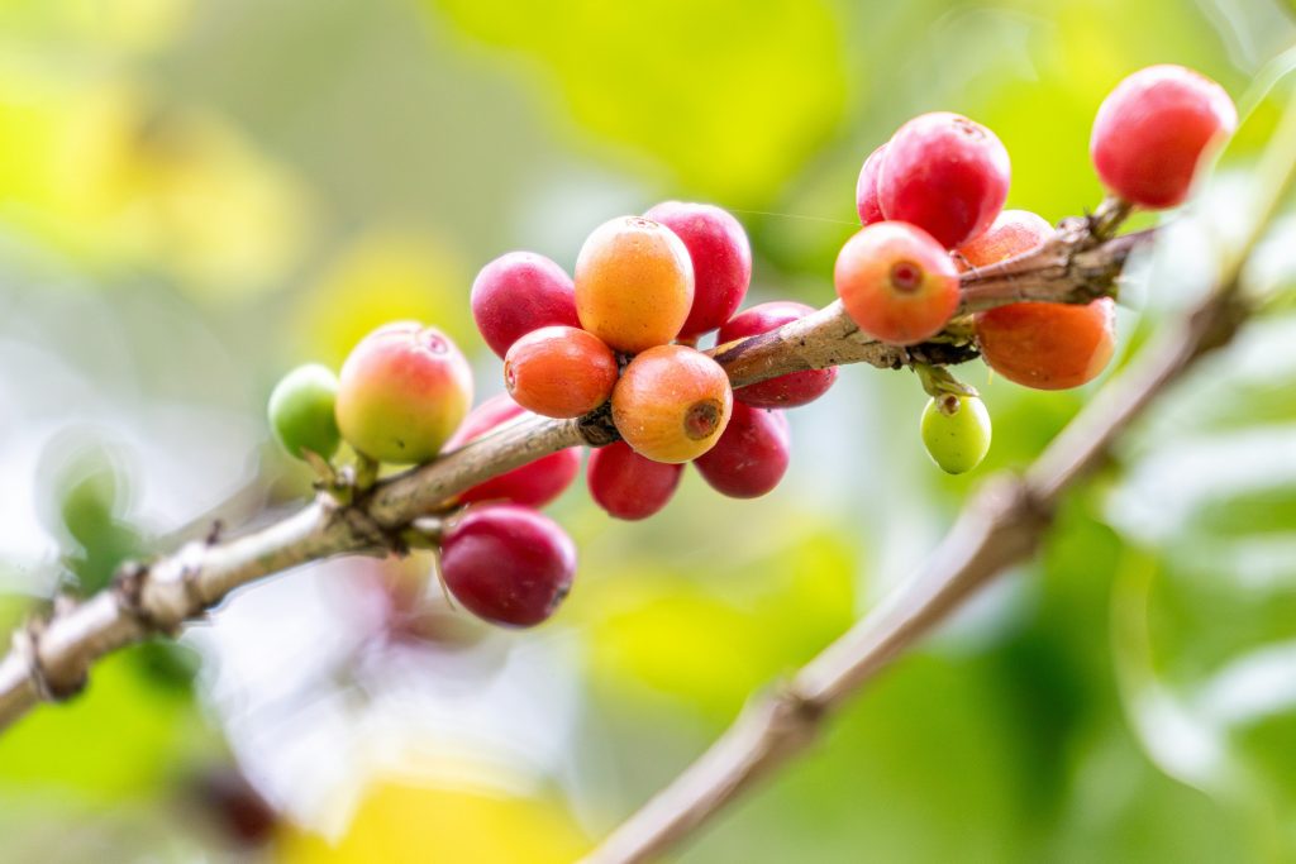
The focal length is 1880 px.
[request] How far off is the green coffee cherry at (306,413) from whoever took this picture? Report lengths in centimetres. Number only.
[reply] 21.9
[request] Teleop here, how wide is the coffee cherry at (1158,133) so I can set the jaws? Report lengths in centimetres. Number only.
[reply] 1.3
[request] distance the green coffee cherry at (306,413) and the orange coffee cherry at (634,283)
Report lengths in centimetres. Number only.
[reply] 5.8
